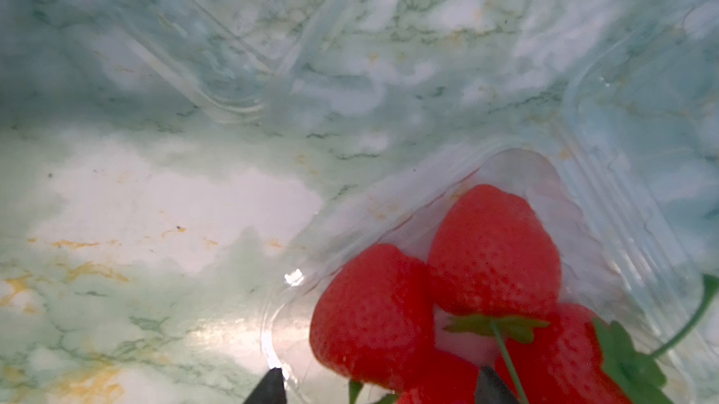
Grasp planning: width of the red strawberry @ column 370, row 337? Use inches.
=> 1.4 in.
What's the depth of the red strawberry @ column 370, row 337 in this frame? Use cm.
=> 9.9 cm.
